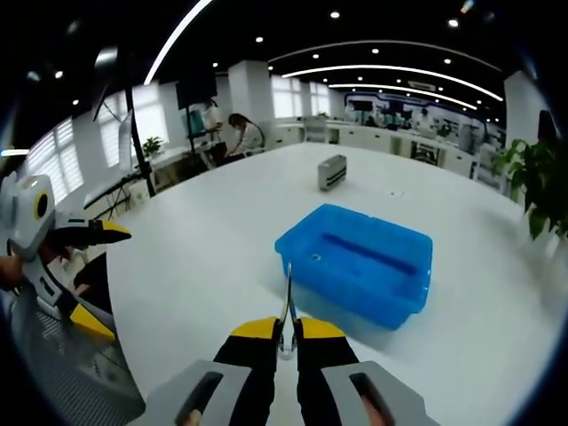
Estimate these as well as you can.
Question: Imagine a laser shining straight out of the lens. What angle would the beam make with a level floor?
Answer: About 30°.

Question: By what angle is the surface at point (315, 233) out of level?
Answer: About 83°.

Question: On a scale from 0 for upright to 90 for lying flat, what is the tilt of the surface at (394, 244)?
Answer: About 8°.

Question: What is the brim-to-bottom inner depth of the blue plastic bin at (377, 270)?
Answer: About 5 centimetres.

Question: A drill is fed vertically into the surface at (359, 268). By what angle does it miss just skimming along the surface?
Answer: About 89°.

